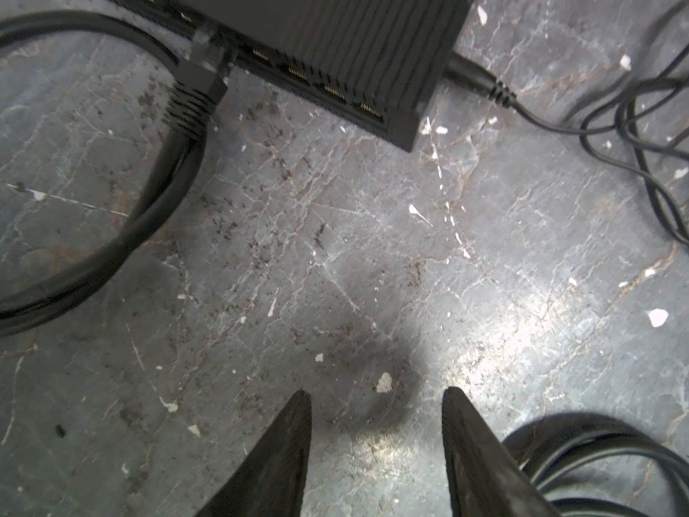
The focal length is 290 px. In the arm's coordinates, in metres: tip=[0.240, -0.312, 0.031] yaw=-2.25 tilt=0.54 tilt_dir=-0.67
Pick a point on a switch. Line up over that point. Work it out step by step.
Switch: at (344, 48)
Spot straight below the gripper: (374, 387)
Error right in the picture ≈ -0.009 m
Error up in the picture ≈ 0.107 m
Picture right, in the arm's axes = (cos(yaw), sin(yaw)) = (cos(-2.25), sin(-2.25)) = (-0.628, -0.778)
Picture up, in the arm's axes = (-sin(yaw), cos(yaw)) = (0.778, -0.628)
Move = error right × picture right + error up × picture up = -0.009 × (-0.628, -0.778) + 0.107 × (0.778, -0.628) = (0.089, -0.060) m
New position = tip + move = (0.240, -0.312) + (0.089, -0.060) = (0.329, -0.372) m
Length of the move = √(0.089² + (-0.060)²) = 0.107 m
Lined up to begin with (within 0.02 m)? 0.107 ≥ 0.02, so no
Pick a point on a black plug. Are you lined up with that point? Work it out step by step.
Black plug: at (206, 44)
Spot straight below the gripper: (374, 387)
Error right in the picture ≈ -0.056 m
Error up in the picture ≈ 0.113 m
Picture right, in the arm's axes = (cos(yaw), sin(yaw)) = (cos(-2.25), sin(-2.25)) = (-0.628, -0.778)
Picture up, in the arm's axes = (-sin(yaw), cos(yaw)) = (0.778, -0.628)
Move = error right × picture right + error up × picture up = -0.056 × (-0.628, -0.778) + 0.113 × (0.778, -0.628) = (0.123, -0.027) m
New position = tip + move = (0.240, -0.312) + (0.123, -0.027) = (0.363, -0.339) m
Length of the move = √(0.123² + (-0.027)²) = 0.126 m
Lined up (within 0.02 m)? 0.126 ≥ 0.02, so no
